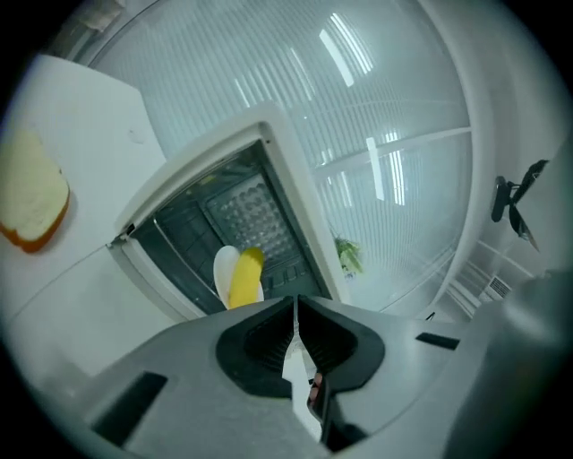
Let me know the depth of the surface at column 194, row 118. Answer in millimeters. About 269 millimeters.
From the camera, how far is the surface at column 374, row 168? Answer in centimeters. It's roughly 41.1 centimeters from the lens.
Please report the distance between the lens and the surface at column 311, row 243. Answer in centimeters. The surface at column 311, row 243 sits about 16.5 centimeters away.
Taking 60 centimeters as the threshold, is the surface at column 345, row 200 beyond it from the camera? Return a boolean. false
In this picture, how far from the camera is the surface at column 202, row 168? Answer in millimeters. 108 millimeters from the camera.
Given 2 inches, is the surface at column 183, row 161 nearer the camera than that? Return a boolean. false
